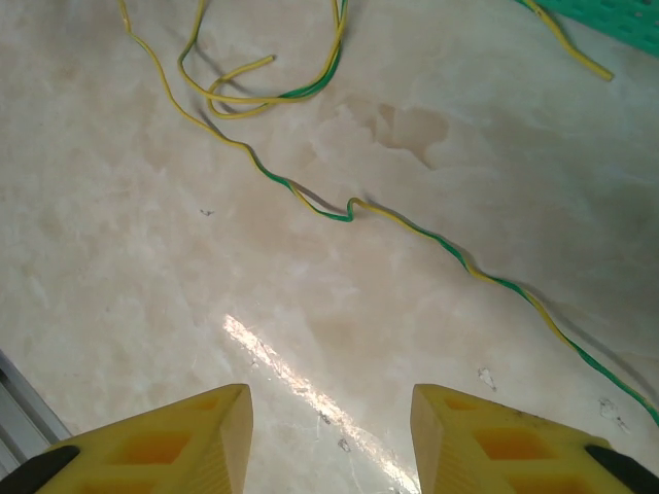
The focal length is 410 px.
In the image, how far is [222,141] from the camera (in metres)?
0.25

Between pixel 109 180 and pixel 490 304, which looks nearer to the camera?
pixel 490 304

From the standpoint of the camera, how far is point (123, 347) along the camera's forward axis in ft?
0.85

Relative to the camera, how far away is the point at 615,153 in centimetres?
18.2

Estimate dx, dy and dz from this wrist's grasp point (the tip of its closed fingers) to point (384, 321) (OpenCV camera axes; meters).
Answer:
(0.028, 0.001, 0.115)

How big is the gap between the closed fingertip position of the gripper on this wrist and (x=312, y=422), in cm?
13.6

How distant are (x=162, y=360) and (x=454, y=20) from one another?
0.837ft

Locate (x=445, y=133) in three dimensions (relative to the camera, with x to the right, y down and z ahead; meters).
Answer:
(0.059, -0.060, 0.206)

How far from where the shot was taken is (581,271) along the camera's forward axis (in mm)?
183

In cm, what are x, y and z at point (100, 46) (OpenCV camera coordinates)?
(-16.2, -14.5, 28.4)

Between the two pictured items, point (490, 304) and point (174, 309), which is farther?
point (174, 309)

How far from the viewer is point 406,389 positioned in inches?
7.98

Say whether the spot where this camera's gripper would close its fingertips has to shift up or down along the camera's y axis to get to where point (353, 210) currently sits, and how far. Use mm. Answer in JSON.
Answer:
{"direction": "up", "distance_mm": 57}

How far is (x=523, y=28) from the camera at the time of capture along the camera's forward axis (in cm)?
19.7

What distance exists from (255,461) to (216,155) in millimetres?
179

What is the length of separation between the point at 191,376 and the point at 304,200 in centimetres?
12.5

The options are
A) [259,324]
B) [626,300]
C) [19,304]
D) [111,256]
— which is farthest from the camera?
[19,304]

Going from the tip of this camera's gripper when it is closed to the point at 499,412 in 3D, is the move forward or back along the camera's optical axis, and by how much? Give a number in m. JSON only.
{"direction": "back", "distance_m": 0.019}

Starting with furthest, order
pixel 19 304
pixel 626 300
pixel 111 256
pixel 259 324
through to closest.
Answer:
1. pixel 19 304
2. pixel 111 256
3. pixel 259 324
4. pixel 626 300

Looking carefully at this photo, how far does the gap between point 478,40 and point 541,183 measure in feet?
0.26

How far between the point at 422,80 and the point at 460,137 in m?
0.04

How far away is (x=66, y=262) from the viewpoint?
0.914ft

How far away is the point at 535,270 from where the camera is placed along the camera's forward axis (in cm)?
18.8

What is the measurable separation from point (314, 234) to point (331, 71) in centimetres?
9.2

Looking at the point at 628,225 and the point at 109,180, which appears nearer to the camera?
the point at 628,225

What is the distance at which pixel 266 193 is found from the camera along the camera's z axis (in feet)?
0.77

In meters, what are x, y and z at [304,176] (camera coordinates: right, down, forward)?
(-0.014, -0.042, 0.228)
